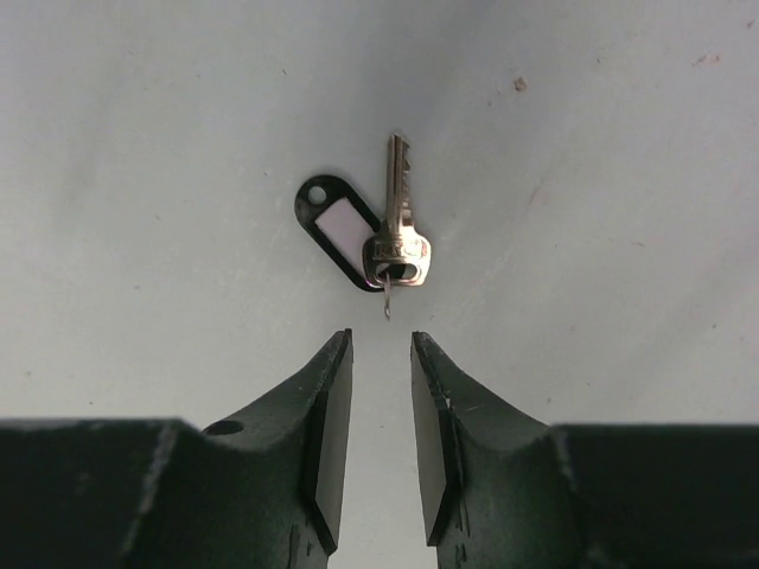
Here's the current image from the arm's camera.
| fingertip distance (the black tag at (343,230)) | 4.3 centimeters |
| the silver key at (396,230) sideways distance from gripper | right 0.5 centimeters |
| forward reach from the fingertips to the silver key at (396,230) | 3.8 centimeters |
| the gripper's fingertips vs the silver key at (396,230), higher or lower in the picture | lower |
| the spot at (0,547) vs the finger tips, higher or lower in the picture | lower |
